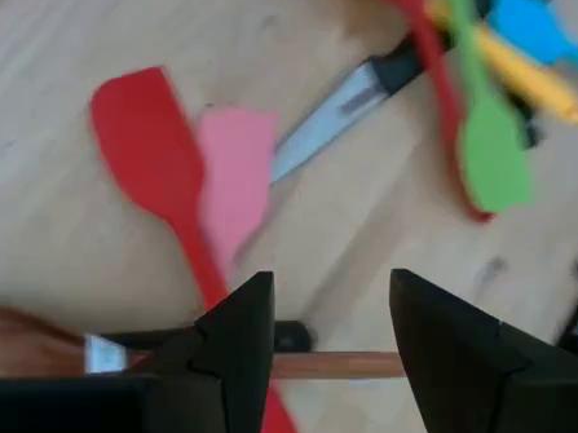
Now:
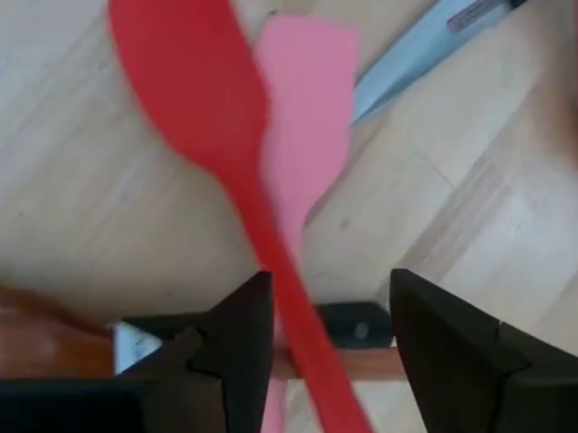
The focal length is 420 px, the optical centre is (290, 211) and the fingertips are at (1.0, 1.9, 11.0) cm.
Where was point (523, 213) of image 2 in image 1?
[418, 246]
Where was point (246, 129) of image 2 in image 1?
[188, 187]
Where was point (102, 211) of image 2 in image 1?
[82, 250]
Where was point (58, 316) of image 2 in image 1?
[47, 331]
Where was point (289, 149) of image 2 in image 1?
[222, 202]
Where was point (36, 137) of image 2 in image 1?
[36, 195]
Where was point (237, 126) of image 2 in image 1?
[182, 186]
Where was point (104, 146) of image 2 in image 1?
[85, 202]
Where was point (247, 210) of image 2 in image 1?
[189, 249]
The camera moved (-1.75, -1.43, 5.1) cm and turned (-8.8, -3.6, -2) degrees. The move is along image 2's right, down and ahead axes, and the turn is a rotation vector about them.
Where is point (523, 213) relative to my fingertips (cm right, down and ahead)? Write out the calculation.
In image 1: (418, 246)
Lens distortion: small
With the camera's turn undone = (418, 246) rotated by (8.8, 3.6, 2) degrees = (447, 186)
Shift in x = 447 - 523 = -76 px
Pixels from centre = 447 - 290 = 157 px
Depth = (focal length * move right - pixels from centre * move ahead) / shift = (420 * (-1.75) - 157 * 5.1) / (-76) = (-735 - 800.7) / (-76) = -1535.7 / (-76) = 20.2 cm
Right of the camera = (x - centre x) * depth / focal length = (523 - 290) * 20.2 / 420 = 11.2 cm
Down from the camera = (y - centre y) * depth / focal length = (213 - 211) * 20.2 / 420 = 0.1 cm
Offset = (right, down, depth) - fingertips = (11.2, 0.1, 20.2) - (1.0, 1.9, 11.0) = (10.2, -1.8, 9.2) cm
Between the fingers? no
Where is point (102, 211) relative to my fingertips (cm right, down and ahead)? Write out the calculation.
In image 1: (82, 250)
Lens distortion: small
With the camera's turn undone = (82, 250) rotated by (8.8, 3.6, 2) degrees = (114, 179)
Shift in y = 179 - 211 = -32 px
Pixels from centre = 179 - 211 = -32 px
Depth = (focal length * move down - pixels from centre * move ahead) / shift = (420 * (-1.43) - (-32) * 5.1) / (-32) = (-600.6 - (-163.2)) / (-32) = -437.4 / (-32) = 13.7 cm
Right of the camera = (x - centre x) * depth / focal length = (102 - 290) * 13.7 / 420 = -6.1 cm
Down from the camera = (y - centre y) * depth / focal length = (211 - 211) * 13.7 / 420 = 0.0 cm
Offset = (right, down, depth) - fingertips = (-6.1, 0.0, 13.7) - (1.0, 1.9, 11.0) = (-7.1, -1.9, 2.7) cm
Between the fingers? no
